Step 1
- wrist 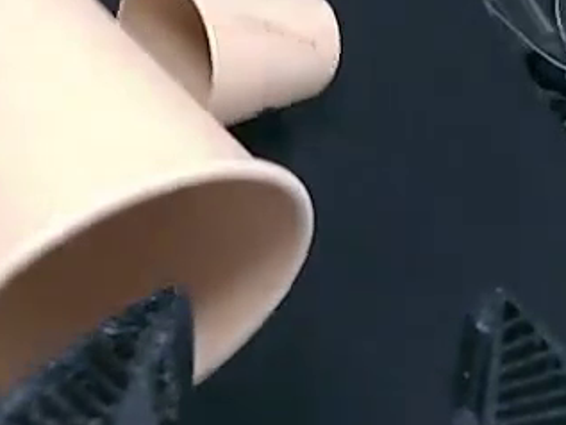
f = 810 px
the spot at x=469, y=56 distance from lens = 49 cm
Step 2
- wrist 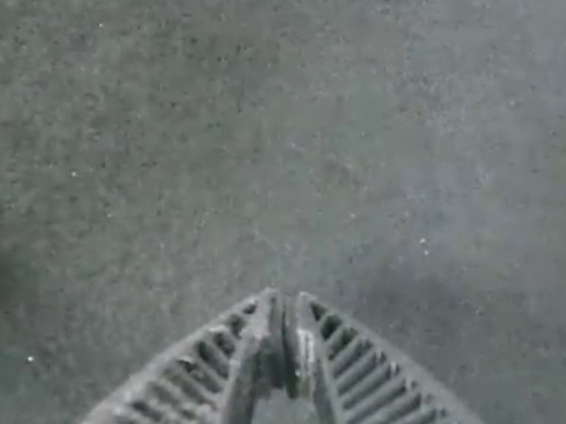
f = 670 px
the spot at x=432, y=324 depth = 17 cm
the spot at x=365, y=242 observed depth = 17 cm
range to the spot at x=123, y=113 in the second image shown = 18 cm
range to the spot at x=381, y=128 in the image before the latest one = 45 cm
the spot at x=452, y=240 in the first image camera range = 46 cm
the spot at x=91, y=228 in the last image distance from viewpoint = 17 cm
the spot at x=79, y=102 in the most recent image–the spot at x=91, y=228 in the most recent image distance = 3 cm
